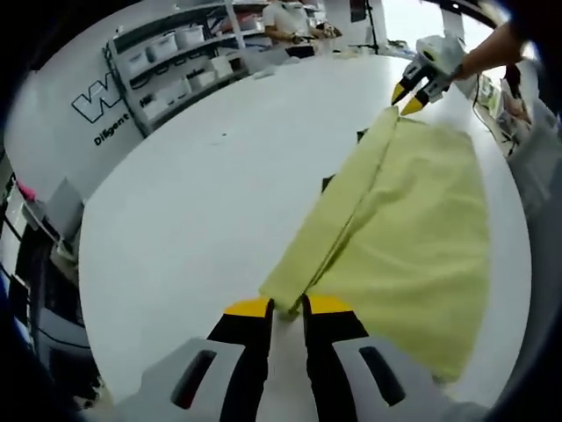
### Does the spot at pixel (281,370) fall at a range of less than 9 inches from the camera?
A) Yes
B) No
A)

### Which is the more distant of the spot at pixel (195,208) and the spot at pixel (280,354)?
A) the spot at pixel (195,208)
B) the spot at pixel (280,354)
A)

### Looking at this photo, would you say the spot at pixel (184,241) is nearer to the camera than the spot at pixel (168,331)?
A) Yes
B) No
B)

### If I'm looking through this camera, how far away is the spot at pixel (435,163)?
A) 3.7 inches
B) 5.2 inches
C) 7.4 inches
C)

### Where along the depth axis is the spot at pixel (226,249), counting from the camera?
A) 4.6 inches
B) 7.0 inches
B)

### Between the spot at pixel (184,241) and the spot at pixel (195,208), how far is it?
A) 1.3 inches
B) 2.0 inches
B)

